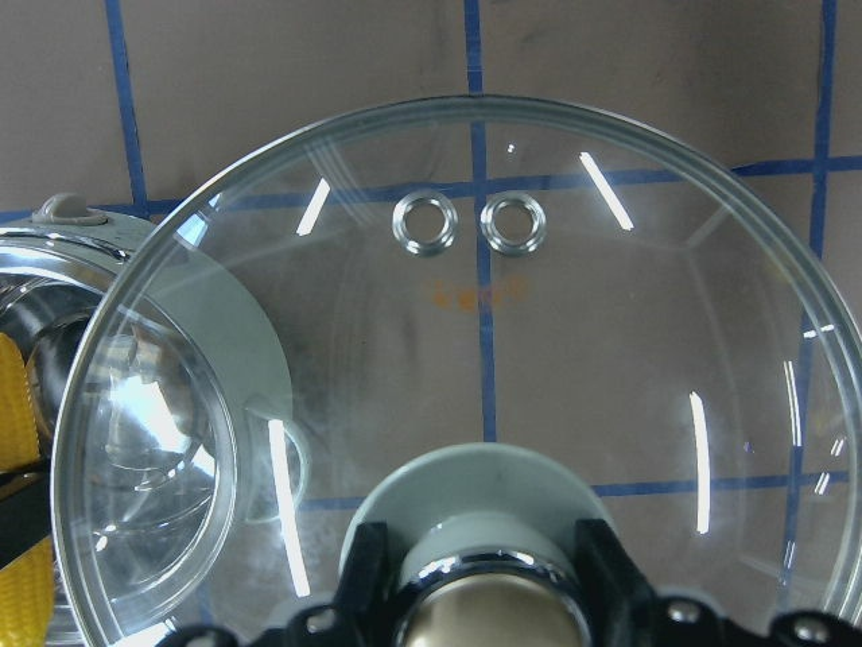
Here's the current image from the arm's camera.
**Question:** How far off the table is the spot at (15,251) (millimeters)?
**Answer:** 128 millimeters

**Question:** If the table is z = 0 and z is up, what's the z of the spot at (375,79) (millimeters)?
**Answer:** 0 millimeters

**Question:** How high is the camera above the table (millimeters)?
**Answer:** 445 millimeters

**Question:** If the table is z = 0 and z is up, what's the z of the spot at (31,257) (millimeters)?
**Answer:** 128 millimeters

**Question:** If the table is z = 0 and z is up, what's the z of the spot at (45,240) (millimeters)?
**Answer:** 121 millimeters

